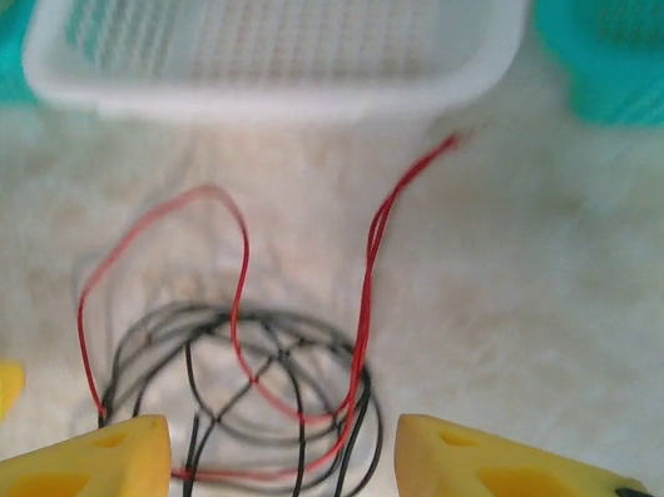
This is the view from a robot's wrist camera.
In the photo, which way is away from the teal basket at pixel x=609, y=0 for the gripper, vertically speaking?
A. down B. up
Answer: A
If the camera-carrying gripper advances 0.85 m, do the fingertips travel past the point even with the white basket at pixel x=213, y=34?
A. No B. Yes
Answer: B
Which vertical direction in the image should the gripper move in to avoid contact with the white basket at pixel x=213, y=34?
A. up B. down
Answer: B
If the teal basket at pixel x=609, y=0 stays put, does the gripper need to shift left to align with it?
A. Yes B. No
Answer: B
Going by the image alone, is the white basket at pixel x=213, y=34 on the right or the left of the teal basket at pixel x=609, y=0?
A. left B. right
Answer: A
